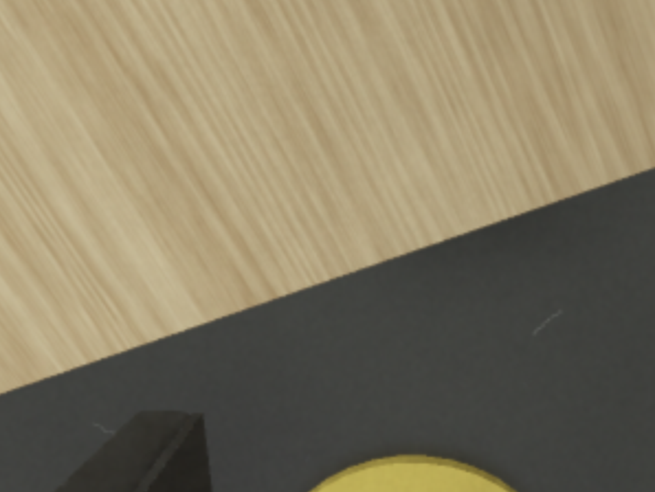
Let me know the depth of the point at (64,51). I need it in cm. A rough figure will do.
The camera is 19 centimetres from the point at (64,51).
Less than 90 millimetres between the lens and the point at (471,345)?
No.
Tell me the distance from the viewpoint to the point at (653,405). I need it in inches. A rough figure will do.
Roughly 7 inches.
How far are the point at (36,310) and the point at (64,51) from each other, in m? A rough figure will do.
My estimate is 0.08 metres.
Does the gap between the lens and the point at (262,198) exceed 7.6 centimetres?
Yes.
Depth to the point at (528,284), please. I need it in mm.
The depth is 178 millimetres.
